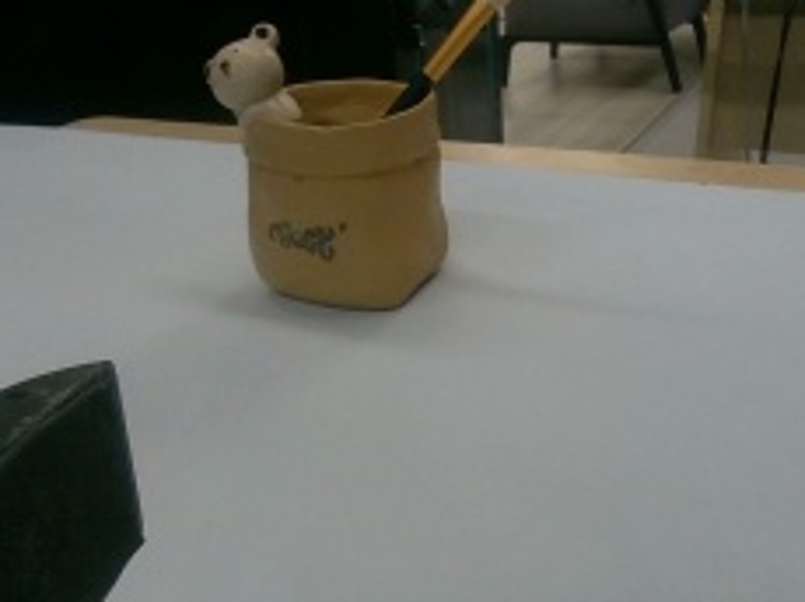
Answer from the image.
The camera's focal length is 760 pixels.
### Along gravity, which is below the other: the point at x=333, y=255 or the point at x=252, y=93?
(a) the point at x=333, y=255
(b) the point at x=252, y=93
(a) the point at x=333, y=255

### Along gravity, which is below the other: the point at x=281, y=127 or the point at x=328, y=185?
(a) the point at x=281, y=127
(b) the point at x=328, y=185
(b) the point at x=328, y=185

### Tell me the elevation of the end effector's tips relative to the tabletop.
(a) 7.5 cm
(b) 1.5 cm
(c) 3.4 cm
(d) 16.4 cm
(a) 7.5 cm

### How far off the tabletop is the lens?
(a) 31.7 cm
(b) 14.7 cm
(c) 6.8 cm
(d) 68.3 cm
(b) 14.7 cm

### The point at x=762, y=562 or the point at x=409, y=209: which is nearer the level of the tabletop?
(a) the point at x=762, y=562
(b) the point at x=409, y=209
(a) the point at x=762, y=562

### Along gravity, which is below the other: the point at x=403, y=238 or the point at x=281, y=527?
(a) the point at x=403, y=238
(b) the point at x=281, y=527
(b) the point at x=281, y=527

